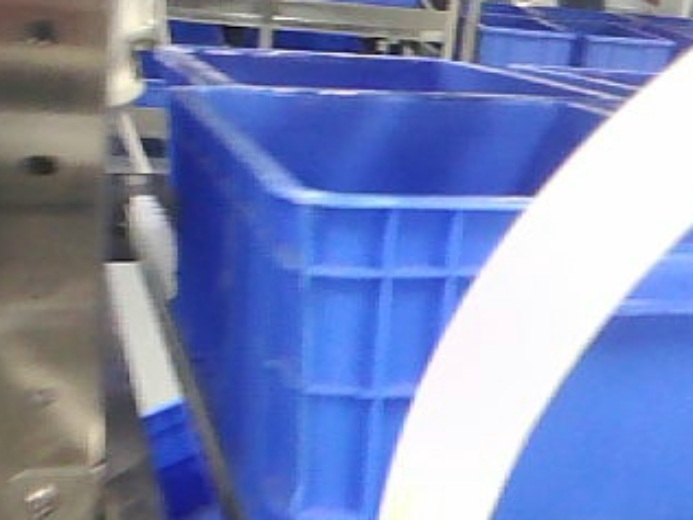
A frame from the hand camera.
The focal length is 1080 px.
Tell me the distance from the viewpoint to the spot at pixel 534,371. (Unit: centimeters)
About 10.7 centimeters.

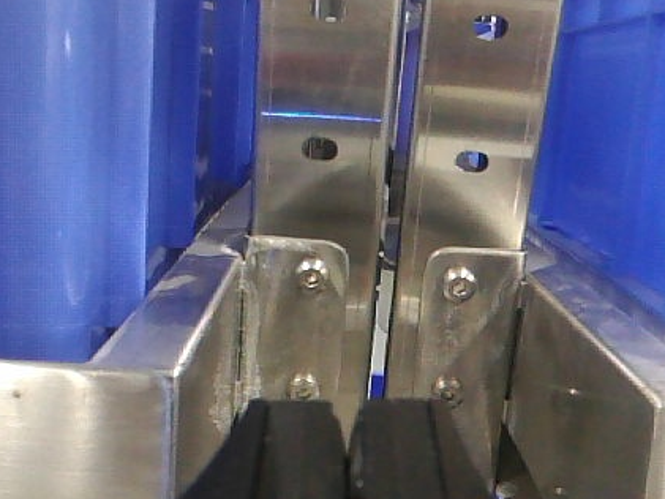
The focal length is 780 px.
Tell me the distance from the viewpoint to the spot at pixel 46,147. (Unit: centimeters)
About 21.9 centimeters.

